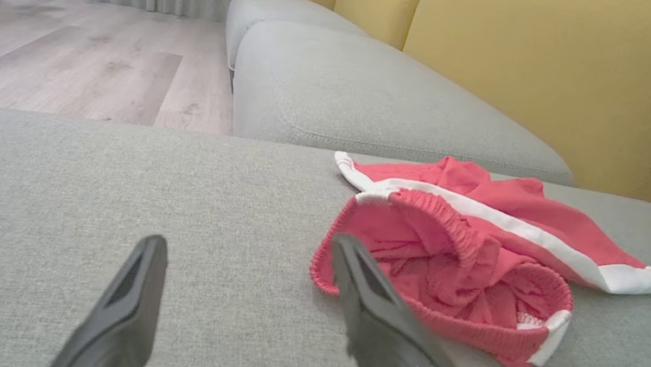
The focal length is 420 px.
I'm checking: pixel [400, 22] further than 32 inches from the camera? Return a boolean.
true

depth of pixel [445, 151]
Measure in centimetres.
71.8 centimetres

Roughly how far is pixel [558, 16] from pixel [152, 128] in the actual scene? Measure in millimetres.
914 millimetres

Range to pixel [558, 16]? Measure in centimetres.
99.4 centimetres

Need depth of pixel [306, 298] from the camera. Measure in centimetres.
24.9 centimetres

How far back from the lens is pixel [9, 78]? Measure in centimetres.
141.0 centimetres

